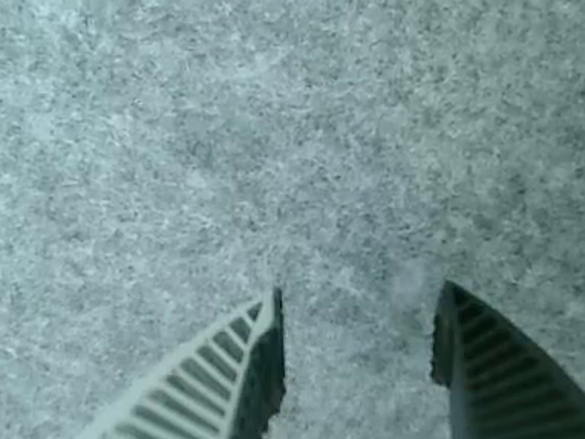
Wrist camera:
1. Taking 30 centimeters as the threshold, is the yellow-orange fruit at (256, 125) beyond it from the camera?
not found
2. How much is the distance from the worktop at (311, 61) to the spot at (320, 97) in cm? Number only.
0.8
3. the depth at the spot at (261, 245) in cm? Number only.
16.5
